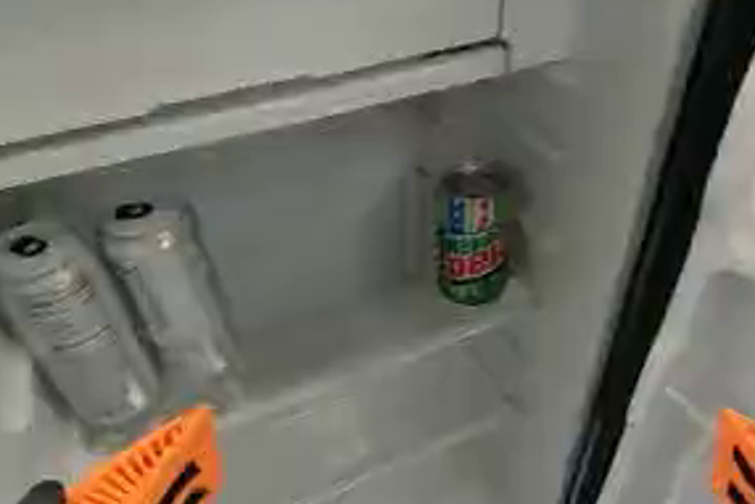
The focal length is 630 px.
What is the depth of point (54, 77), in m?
0.281
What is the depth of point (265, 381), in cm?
50.6
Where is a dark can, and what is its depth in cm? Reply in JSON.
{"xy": [471, 207], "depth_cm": 49.7}
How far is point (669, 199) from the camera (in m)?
0.388
